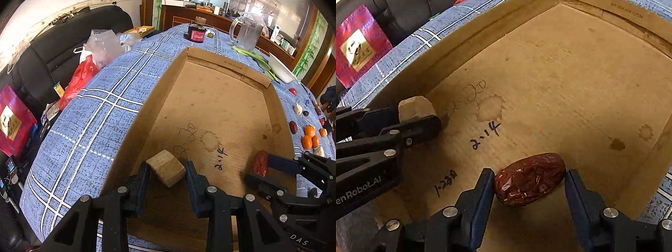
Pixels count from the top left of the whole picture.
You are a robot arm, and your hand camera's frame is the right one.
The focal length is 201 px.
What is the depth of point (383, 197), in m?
0.115
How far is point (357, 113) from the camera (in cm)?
12.1
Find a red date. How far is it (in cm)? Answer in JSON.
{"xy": [530, 183], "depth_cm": 10.7}
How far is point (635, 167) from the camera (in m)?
0.127
